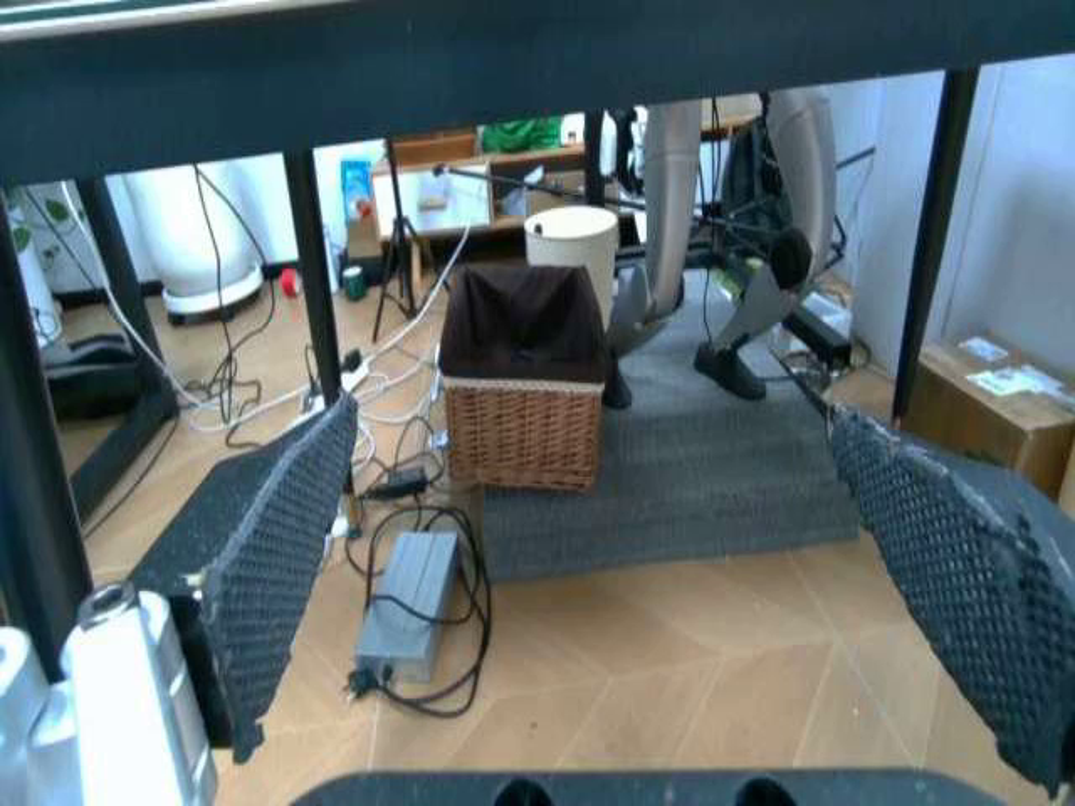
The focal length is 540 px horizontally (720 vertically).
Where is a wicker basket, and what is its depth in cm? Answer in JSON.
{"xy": [521, 432], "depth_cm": 104.7}
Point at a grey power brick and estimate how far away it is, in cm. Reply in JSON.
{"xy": [397, 638], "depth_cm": 96.1}
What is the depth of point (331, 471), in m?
0.111
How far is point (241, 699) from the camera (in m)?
0.075
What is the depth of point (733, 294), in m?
1.787
